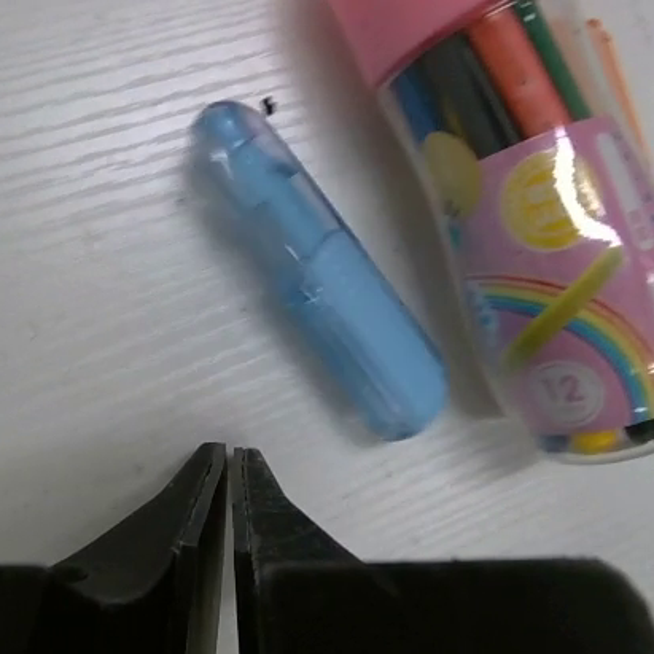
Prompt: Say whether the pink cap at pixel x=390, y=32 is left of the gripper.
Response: No.

